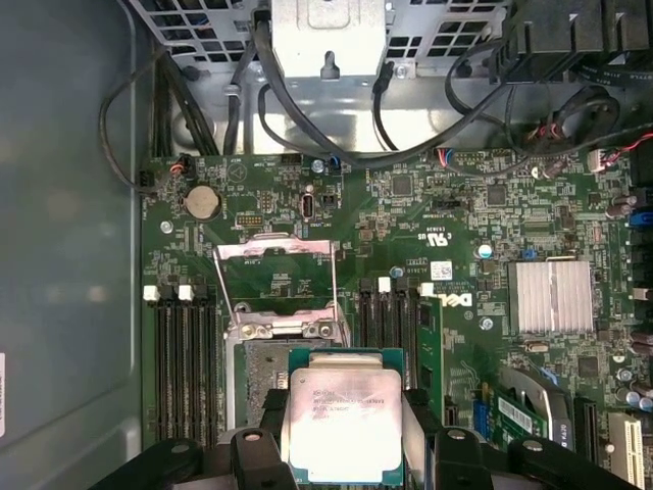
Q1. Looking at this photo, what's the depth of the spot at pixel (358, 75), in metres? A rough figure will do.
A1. 0.17

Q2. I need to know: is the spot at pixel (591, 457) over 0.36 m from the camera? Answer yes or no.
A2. no

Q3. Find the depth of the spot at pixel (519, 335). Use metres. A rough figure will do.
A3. 0.24

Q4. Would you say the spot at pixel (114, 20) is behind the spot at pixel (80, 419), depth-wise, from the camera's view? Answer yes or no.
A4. yes

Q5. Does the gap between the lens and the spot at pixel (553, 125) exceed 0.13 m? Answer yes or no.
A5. yes

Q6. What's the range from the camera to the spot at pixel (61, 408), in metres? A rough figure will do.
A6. 0.18

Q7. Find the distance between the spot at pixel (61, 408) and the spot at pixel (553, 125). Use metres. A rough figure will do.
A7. 0.30

